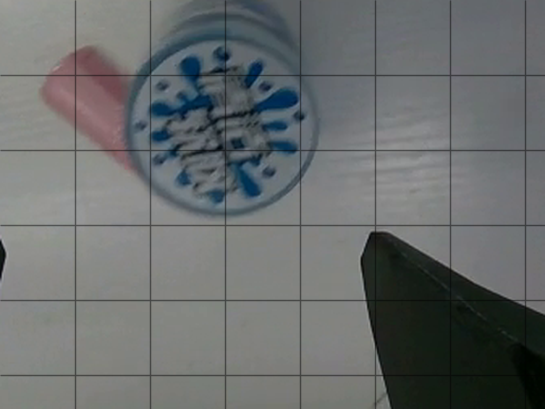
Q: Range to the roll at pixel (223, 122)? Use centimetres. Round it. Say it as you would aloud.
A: twenty centimetres
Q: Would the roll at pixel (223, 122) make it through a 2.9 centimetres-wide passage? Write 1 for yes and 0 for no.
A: 0
